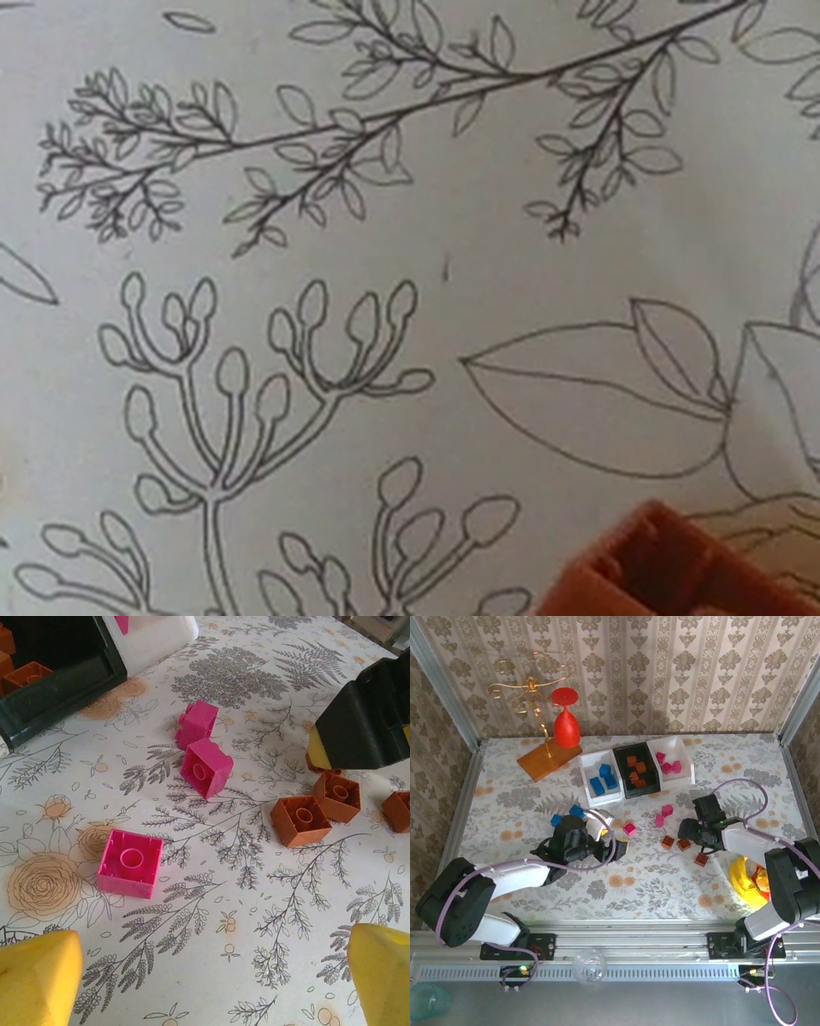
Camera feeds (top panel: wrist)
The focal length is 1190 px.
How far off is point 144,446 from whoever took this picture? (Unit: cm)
12.9 cm.
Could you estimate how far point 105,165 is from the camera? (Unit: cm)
13.1 cm.
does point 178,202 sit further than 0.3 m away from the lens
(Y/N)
N.
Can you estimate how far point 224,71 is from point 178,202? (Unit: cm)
1.4 cm.
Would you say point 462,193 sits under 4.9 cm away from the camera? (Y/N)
N.
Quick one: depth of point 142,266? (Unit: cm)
12.9 cm.
